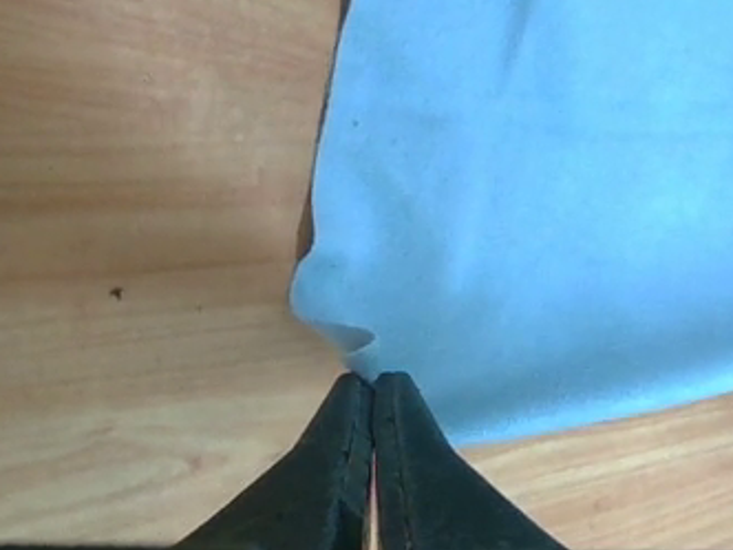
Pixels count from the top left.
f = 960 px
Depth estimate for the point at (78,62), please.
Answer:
12.4 cm
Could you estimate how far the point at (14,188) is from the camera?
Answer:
12.7 cm
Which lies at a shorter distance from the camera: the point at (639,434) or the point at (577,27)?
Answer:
the point at (577,27)
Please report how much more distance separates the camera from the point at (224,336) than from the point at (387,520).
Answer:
6.5 cm
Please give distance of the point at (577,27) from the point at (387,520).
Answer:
9.9 cm
